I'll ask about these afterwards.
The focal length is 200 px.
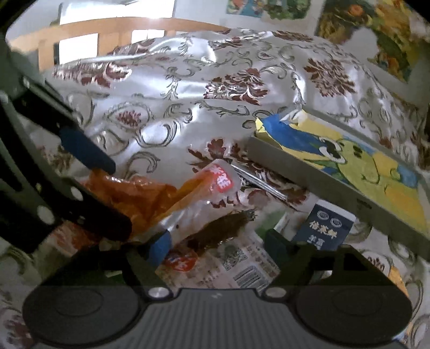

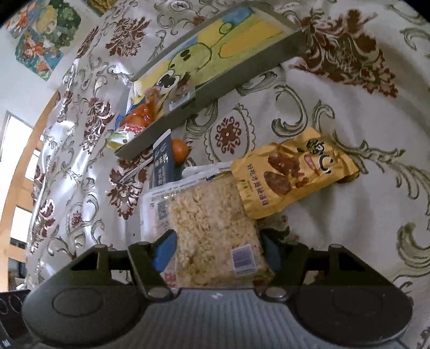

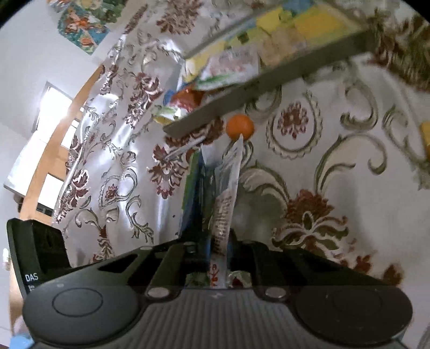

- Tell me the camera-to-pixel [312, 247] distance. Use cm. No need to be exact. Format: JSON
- {"answer_cm": 15}
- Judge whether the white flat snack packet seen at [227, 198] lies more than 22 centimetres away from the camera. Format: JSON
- {"answer": false}
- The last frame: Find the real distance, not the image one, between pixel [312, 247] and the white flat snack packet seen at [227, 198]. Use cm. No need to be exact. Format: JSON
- {"answer_cm": 8}
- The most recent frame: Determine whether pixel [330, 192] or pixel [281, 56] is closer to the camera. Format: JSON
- {"answer": "pixel [330, 192]"}
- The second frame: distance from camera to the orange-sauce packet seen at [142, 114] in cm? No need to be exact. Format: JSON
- {"answer_cm": 32}
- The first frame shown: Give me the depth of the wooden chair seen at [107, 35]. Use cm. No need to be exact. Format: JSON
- {"answer_cm": 40}
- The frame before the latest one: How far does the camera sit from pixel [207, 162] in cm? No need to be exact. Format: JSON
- {"answer_cm": 23}
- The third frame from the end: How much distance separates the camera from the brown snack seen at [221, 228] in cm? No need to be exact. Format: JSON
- {"answer_cm": 15}
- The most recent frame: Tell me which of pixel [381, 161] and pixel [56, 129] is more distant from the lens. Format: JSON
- {"answer": "pixel [56, 129]"}
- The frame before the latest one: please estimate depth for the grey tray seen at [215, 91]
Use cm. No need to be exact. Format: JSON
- {"answer_cm": 25}
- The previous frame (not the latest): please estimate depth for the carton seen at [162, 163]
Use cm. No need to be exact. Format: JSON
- {"answer_cm": 25}
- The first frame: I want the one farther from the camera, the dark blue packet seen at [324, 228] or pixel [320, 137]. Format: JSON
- {"answer": "pixel [320, 137]"}
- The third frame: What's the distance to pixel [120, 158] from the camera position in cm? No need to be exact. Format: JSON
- {"answer_cm": 40}
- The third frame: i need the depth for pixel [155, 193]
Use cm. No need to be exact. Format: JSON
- {"answer_cm": 29}
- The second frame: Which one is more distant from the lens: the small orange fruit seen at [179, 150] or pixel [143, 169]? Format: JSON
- {"answer": "pixel [143, 169]"}
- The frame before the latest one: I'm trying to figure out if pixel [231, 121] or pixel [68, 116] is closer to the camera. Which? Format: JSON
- {"answer": "pixel [231, 121]"}
